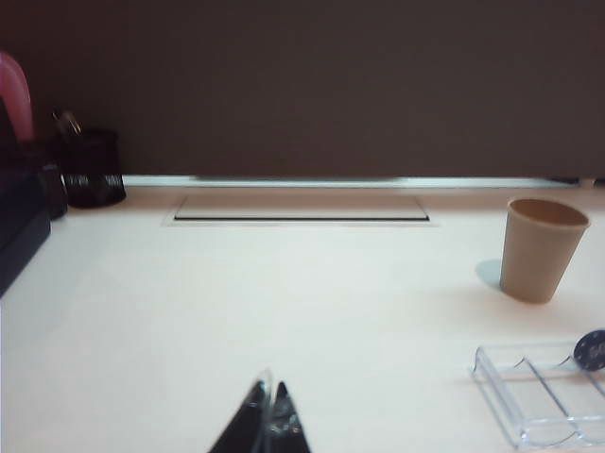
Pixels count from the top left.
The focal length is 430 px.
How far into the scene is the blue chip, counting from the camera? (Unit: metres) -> The blue chip is at a depth of 0.349m.
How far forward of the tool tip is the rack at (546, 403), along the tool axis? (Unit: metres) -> In the gripper's forward direction, the gap from the tips to the rack measures 0.156m.
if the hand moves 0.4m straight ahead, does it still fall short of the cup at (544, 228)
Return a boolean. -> False
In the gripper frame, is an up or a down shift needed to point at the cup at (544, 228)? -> For pointing at the cup at (544, 228), the required vertical shift in the tool frame is down.
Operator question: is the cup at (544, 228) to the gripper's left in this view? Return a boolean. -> False
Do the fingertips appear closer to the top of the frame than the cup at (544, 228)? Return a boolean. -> False.
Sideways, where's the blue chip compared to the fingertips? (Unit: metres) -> The left/right gap between the gripper fingers and the blue chip measures 0.233m to the right.
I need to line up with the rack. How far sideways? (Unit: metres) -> To line the gripper up with the rack, it needs to move 0.185m to the right.
